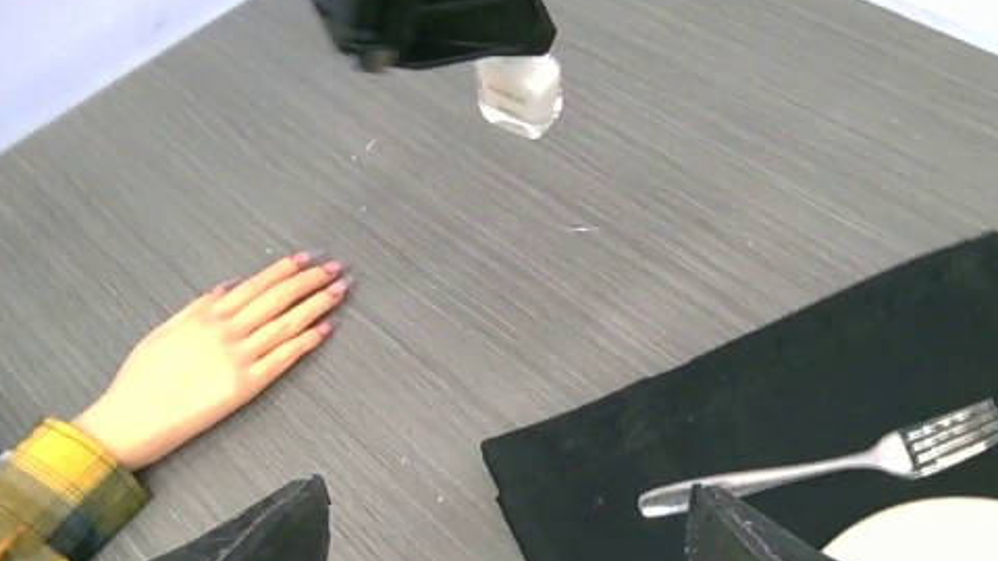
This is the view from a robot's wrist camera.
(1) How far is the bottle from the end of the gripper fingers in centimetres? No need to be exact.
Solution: Approximately 26 cm
